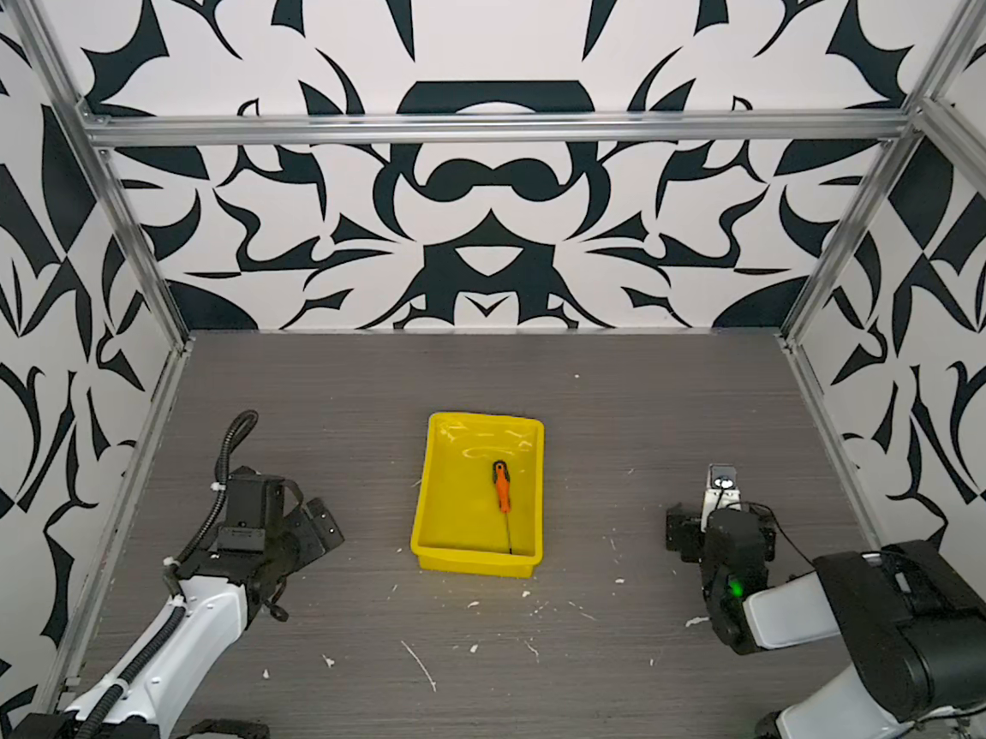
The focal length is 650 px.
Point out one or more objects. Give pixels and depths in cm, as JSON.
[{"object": "orange and black screwdriver", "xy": [500, 473], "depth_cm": 100.9}, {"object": "aluminium right corner post", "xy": [884, 173], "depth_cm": 99.6}, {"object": "aluminium corner frame post", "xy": [134, 241], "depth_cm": 109.4}, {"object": "yellow plastic bin", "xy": [458, 527], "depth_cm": 98.9}]
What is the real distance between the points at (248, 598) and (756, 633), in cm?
52.0
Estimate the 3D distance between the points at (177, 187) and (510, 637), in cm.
85.7
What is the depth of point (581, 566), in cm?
93.3
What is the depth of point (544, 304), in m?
1.234
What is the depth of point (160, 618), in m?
0.539
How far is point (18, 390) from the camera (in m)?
0.839
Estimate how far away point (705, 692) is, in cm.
82.3
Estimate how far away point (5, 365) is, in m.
0.817
